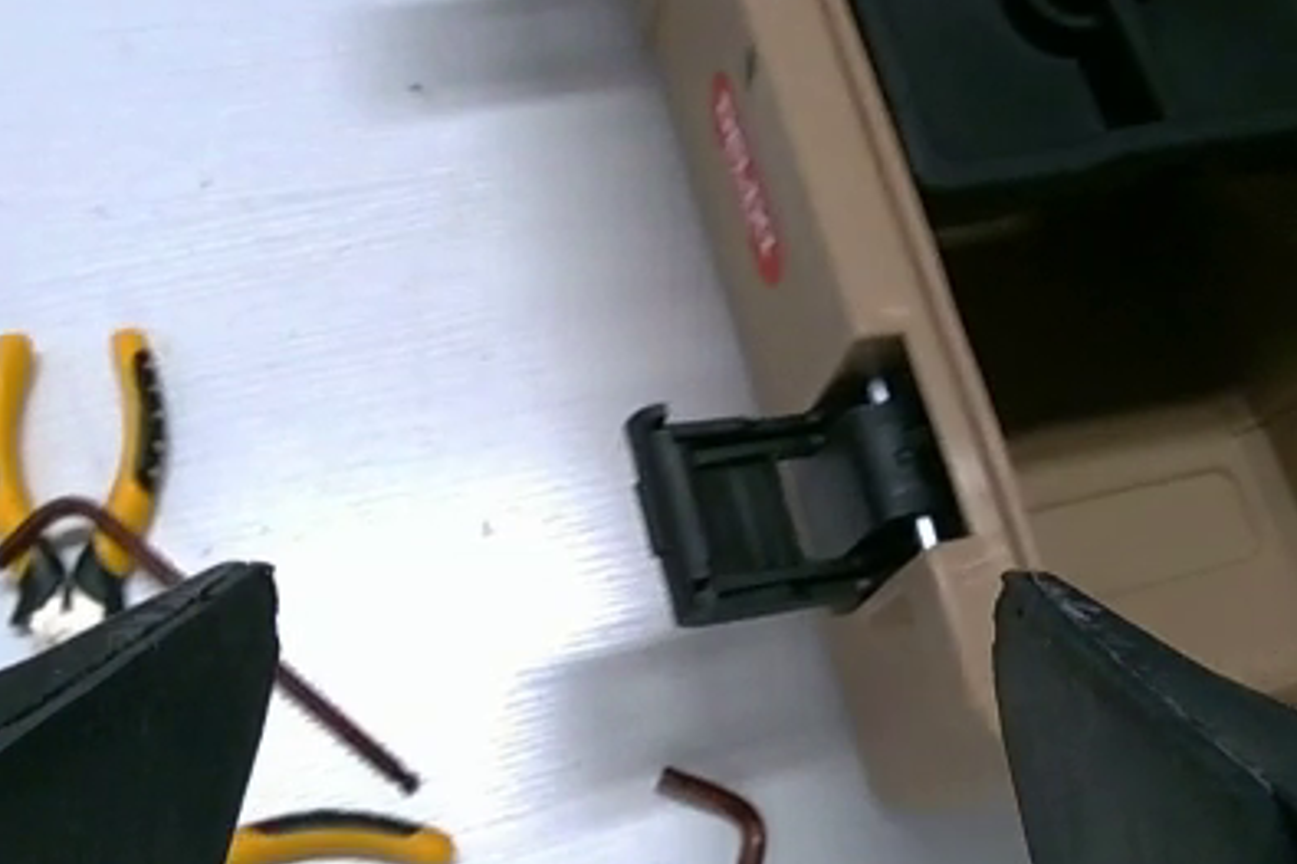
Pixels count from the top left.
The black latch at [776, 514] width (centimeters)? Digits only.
4.8
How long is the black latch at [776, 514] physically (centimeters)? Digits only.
6.9
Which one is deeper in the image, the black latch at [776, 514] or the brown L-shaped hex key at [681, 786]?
brown L-shaped hex key
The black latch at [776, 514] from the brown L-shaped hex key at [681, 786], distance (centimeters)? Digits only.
13.4
